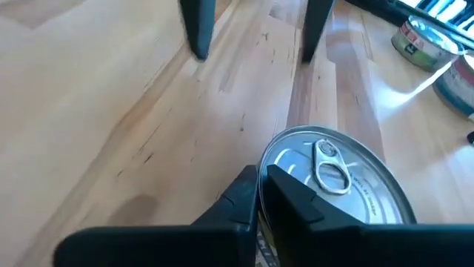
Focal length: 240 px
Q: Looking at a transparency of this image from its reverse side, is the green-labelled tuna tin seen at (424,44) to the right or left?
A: left
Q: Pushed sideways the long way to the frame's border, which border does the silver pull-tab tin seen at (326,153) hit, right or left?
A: left
